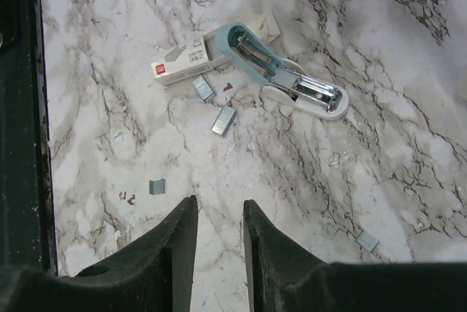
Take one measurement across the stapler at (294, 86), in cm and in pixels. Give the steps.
Real size ≈ 11.1 cm
Opposite edges: (215, 36), (340, 116)
Size in the image = √((340 - 215)² + (116 - 36)²) = 148 px
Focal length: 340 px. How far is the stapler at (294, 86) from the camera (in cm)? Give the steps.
Depth = focal length × real size / size in the image = 340 × 11.1 / 148 = 25.5 cm
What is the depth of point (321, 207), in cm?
25.3
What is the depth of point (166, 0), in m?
0.355
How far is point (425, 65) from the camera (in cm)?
25.0
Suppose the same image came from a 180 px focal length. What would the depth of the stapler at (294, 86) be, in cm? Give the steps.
Depth = focal length × real size / size in the image = 180 × 11.1 / 148 = 13.5 cm
